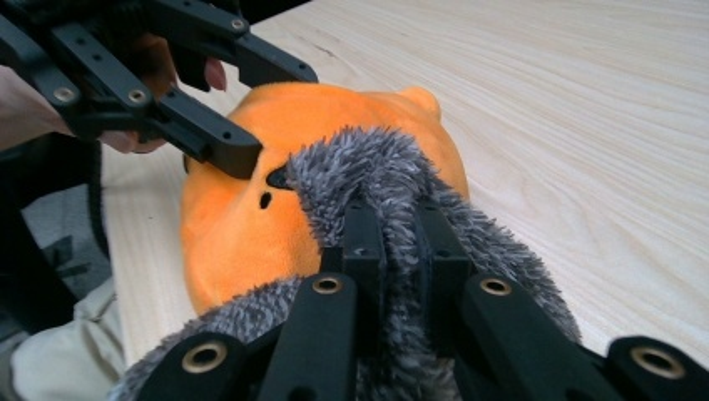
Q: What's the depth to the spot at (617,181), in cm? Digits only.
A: 21.7
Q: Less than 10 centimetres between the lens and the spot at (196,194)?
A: No.
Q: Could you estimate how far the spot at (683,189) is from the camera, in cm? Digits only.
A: 20.4
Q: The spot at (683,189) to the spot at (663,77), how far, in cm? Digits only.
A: 12.5
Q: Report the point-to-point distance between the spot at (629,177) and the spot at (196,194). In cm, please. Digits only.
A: 24.1
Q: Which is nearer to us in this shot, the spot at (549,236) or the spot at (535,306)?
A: spot at (535,306)
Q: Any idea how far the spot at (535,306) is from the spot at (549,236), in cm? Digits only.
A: 15.7
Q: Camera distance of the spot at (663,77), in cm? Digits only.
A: 27.7
